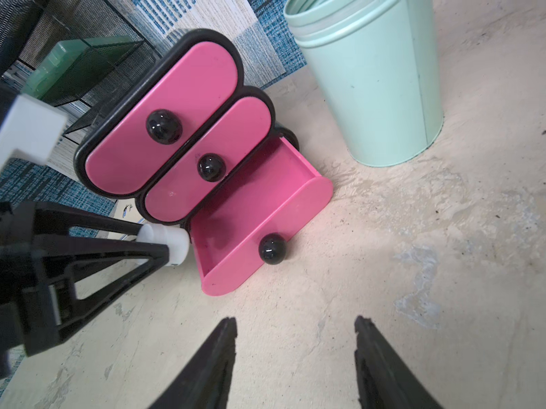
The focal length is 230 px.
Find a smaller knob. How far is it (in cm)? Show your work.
Pixel: (211, 166)
Endpoints: (201, 177), (220, 158)
Span in the image = √((220 − 201)² + (177 − 158)²) = 27 px
Real span ≈ 2.8 cm
Distance from the camera = focal length × real span ÷ span in the image = 230 × 2.8 ÷ 27 = 23.9 cm
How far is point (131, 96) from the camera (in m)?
0.209
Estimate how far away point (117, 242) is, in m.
0.165
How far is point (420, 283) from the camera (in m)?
0.182
